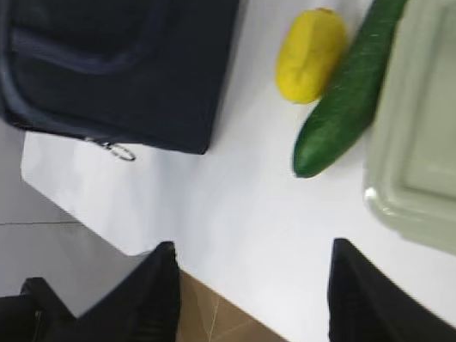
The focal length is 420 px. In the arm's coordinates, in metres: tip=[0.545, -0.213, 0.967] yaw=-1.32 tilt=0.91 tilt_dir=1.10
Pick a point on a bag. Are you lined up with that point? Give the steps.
Bag: at (104, 67)
Where the gripper would land, going straight down: (424, 251)
Offset right in the image: about -0.194 m
Offset up in the image: about 0.130 m
Image right, in the arm's axes = (cos(yaw), sin(yaw)) = (cos(-1.32), sin(-1.32)) = (0.248, -0.969)
Image up, in the arm's axes = (-sin(yaw), cos(yaw)) = (0.969, 0.248)
Move = offset right * image right + offset up * image up = -0.194 * (0.248, -0.969) + 0.130 * (0.969, 0.248) = (0.078, 0.220) m
Target = tip + move = (0.545, -0.213) + (0.078, 0.220) = (0.623, 0.007) m
Distance to move = sqrt(0.078^2 + 0.220^2) = 0.233 m
Lined up (within 0.02 m)? 0.233 >= 0.02, so no
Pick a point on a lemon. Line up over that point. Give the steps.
Lemon: at (316, 41)
Where the gripper would land, going straight down: (424, 251)
Offset right in the image: about -0.072 m
Offset up in the image: about 0.142 m
Image right, in the arm's axes = (cos(yaw), sin(yaw)) = (cos(-1.32), sin(-1.32)) = (0.248, -0.969)
Image up, in the arm's axes = (-sin(yaw), cos(yaw)) = (0.969, 0.248)
Move = offset right * image right + offset up * image up = -0.072 * (0.248, -0.969) + 0.142 * (0.969, 0.248) = (0.120, 0.105) m
Target = tip + move = (0.545, -0.213) + (0.120, 0.105) = (0.665, -0.108) m
Distance to move = sqrt(0.120^2 + 0.105^2) = 0.159 m
Already lined up (within 0.02 m)? 0.159 >= 0.02, so no
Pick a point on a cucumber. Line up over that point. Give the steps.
Cucumber: at (344, 112)
Where the gripper would land, going straight down: (424, 251)
Offset right in the image: about -0.053 m
Offset up in the image: about 0.088 m
Image right, in the arm's axes = (cos(yaw), sin(yaw)) = (cos(-1.32), sin(-1.32)) = (0.248, -0.969)
Image up, in the arm's axes = (-sin(yaw), cos(yaw)) = (0.969, 0.248)
Move = offset right * image right + offset up * image up = -0.053 * (0.248, -0.969) + 0.088 * (0.969, 0.248) = (0.072, 0.073) m
Target = tip + move = (0.545, -0.213) + (0.072, 0.073) = (0.617, -0.140) m
Distance to move = sqrt(0.072^2 + 0.073^2) = 0.103 m
Already lined up (within 0.02 m)? 0.103 >= 0.02, so no
